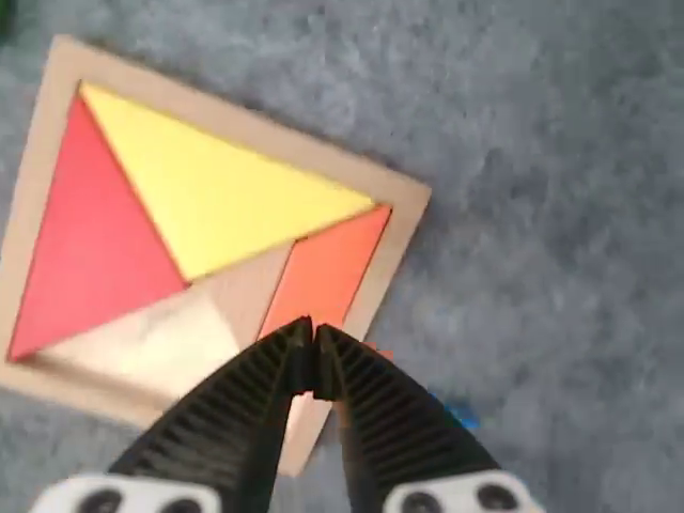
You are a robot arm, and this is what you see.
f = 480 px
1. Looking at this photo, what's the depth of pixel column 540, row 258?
Around 17 centimeters.
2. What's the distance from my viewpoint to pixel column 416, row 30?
Around 15 centimeters.
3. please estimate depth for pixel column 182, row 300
Around 17 centimeters.
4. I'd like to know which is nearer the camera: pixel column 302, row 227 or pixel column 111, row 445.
Pixel column 302, row 227.
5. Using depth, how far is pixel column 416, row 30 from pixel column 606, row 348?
Around 13 centimeters.
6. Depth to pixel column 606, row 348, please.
Around 18 centimeters.
